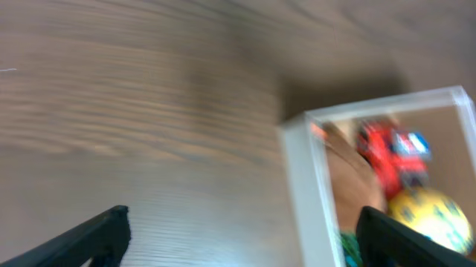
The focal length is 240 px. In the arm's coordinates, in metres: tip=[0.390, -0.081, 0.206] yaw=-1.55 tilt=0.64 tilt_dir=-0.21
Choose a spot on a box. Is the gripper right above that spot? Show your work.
Box: at (447, 110)
Where the gripper would land: (210, 187)
Error right in the image ≈ 0.264 m
Error up in the image ≈ 0.092 m
Image right, in the arm's axes = (cos(yaw), sin(yaw)) = (cos(-1.55), sin(-1.55)) = (0.021, -1.000)
Image up, in the arm's axes = (-sin(yaw), cos(yaw)) = (1.000, 0.021)
Move = error right × image right + error up × image up = 0.264 × (0.021, -1.000) + 0.092 × (1.000, 0.021) = (0.098, -0.262) m
Goal = tip + move = (0.390, -0.081) + (0.098, -0.262) = (0.488, -0.343) m
Length of the move = √(0.098² + (-0.262)²) = 0.280 m
Lined up (within 0.02 m)? 0.280 ≥ 0.02, so no
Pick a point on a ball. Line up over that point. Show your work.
Ball: at (428, 212)
Where the gripper would land: (210, 187)
Error right in the image ≈ 0.217 m
Error up in the image ≈ -0.020 m
Image right, in the arm's axes = (cos(yaw), sin(yaw)) = (cos(-1.55), sin(-1.55)) = (0.021, -1.000)
Image up, in the arm's axes = (-sin(yaw), cos(yaw)) = (1.000, 0.021)
Move = error right × image right + error up × image up = 0.217 × (0.021, -1.000) + (-0.020) × (1.000, 0.021) = (-0.015, -0.217) m
Goal = tip + move = (0.390, -0.081) + (-0.015, -0.217) = (0.375, -0.298) m
Length of the move = √((-0.015)² + (-0.217)²) = 0.218 m
Lined up before moving (within 0.02 m)? 0.218 ≥ 0.02, so no
